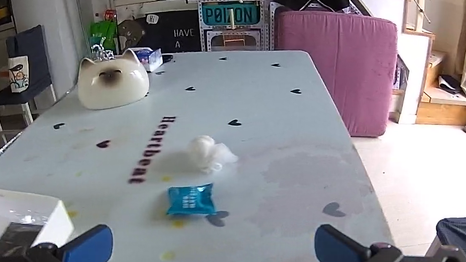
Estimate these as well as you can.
quick q: the blue packet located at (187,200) or the cream cat-shaped ornament, which is smaller in real life?
a) the cream cat-shaped ornament
b) the blue packet
b) the blue packet
hey, quick one: if someone slid the cream cat-shaped ornament over to the shallow white box located at (2,207), would it be getting closer to the camera or farther from it?
a) closer
b) farther
a) closer
The spot occupied by the blue packet located at (187,200) is where the cream cat-shaped ornament located at (109,82) needs to end up; what move in the camera's left/right, up/down and forward/back directions gets it there?
a) left by 19.9 cm, up by 21.3 cm, back by 26.9 cm
b) right by 19.9 cm, up by 21.3 cm, back by 26.9 cm
c) right by 19.9 cm, down by 21.3 cm, back by 26.9 cm
d) left by 19.9 cm, down by 21.3 cm, back by 26.9 cm
c) right by 19.9 cm, down by 21.3 cm, back by 26.9 cm
Pretend the robot grabs the shallow white box located at (2,207) and brings it to the cream cat-shaped ornament. Does the gripper carry it left or right in the frame?
a) left
b) right
b) right
In image coordinates, must the cream cat-shaped ornament move up or down to reach the shallow white box located at (2,207)?
a) down
b) up
a) down
